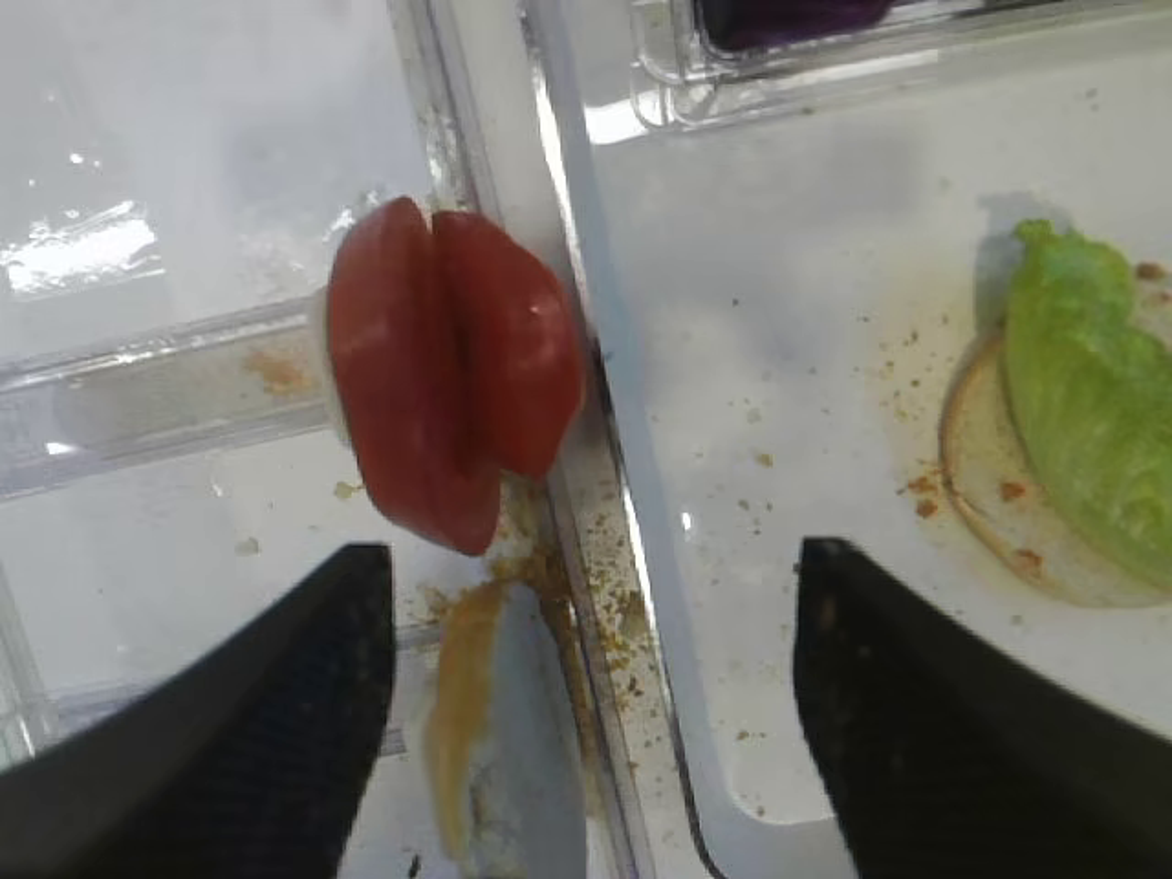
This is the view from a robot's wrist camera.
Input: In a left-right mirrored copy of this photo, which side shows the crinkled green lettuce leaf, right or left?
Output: left
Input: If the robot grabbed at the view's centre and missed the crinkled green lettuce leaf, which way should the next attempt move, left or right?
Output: right
